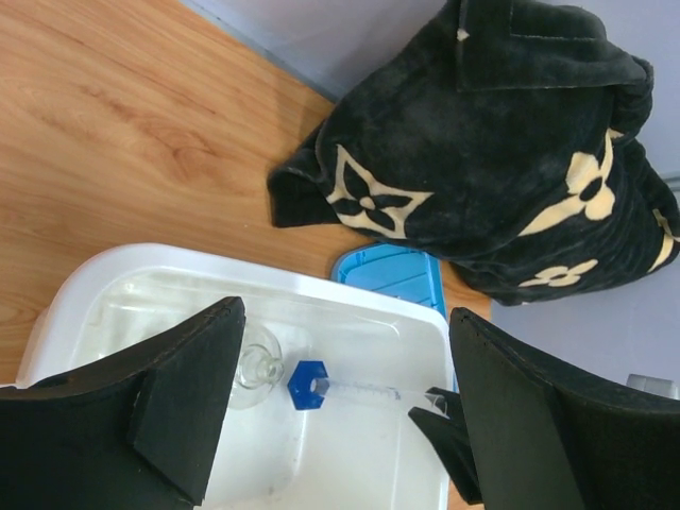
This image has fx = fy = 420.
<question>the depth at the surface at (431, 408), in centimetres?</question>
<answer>About 36.7 cm.</answer>
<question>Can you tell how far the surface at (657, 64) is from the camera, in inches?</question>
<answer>18.7 in or so.</answer>
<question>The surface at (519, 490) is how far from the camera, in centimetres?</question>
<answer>That's 8.6 cm.</answer>
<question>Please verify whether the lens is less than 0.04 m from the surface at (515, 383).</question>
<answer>no</answer>
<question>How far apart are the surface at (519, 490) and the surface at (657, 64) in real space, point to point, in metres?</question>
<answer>That's roughly 0.575 m.</answer>
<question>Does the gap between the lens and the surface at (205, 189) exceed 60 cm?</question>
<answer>no</answer>
